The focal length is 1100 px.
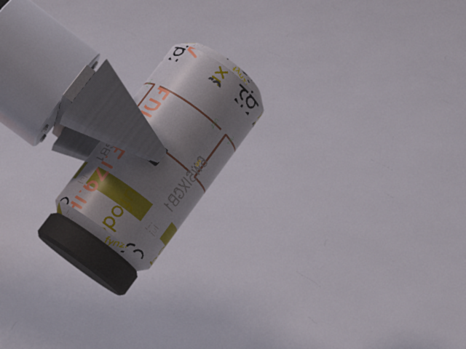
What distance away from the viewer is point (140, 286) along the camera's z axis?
2.621 feet

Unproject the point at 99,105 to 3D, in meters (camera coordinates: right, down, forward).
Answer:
(-0.063, -0.032, 0.519)

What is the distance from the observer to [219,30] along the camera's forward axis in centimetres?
117.2

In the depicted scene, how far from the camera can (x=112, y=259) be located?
1.787 ft

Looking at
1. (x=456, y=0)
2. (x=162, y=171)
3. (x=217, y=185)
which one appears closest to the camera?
(x=162, y=171)

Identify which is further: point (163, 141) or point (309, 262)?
point (309, 262)

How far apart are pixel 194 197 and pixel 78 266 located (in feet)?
0.23

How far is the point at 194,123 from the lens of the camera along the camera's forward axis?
1.825ft

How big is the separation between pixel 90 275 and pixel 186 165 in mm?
77

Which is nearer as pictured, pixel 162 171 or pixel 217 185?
pixel 162 171

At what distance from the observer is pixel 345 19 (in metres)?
1.18

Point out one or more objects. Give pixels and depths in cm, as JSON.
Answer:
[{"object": "jar", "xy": [144, 196], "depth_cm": 54.7}]

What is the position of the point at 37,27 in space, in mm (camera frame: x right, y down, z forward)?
(-96, -72, 540)

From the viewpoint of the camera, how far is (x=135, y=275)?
22.08 inches

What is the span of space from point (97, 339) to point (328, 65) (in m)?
0.44

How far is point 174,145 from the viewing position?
0.55m

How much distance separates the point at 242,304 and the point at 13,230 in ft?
0.69

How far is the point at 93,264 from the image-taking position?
1.774 ft
